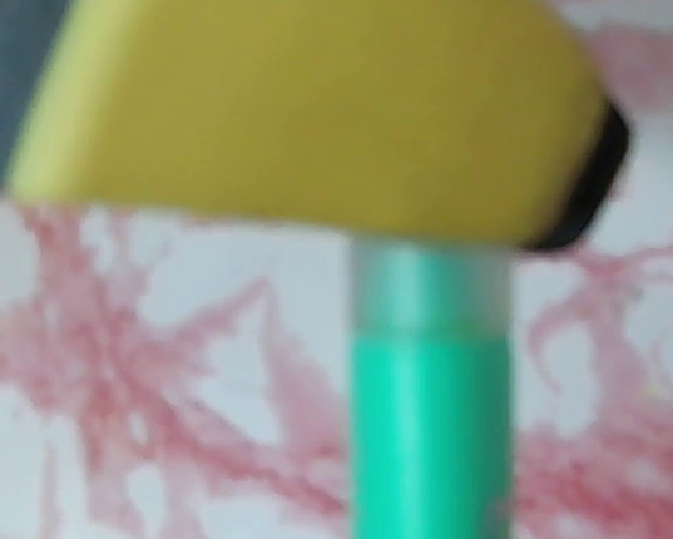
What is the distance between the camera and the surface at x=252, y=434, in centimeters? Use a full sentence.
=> The surface at x=252, y=434 is at a depth of 28.7 cm.
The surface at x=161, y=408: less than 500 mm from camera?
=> yep
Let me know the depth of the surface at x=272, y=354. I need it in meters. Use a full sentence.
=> The surface at x=272, y=354 appears at a camera distance of 0.299 m.
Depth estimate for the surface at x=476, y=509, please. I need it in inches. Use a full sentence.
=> From where the picture was taken, the surface at x=476, y=509 is about 2.6 in away.
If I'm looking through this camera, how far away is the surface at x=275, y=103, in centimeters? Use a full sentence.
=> From the viewpoint of this photo, the surface at x=275, y=103 is 5.2 cm away.
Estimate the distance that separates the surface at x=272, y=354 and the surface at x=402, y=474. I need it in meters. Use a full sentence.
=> The straight-line distance between the surface at x=272, y=354 and the surface at x=402, y=474 is 0.234 m.
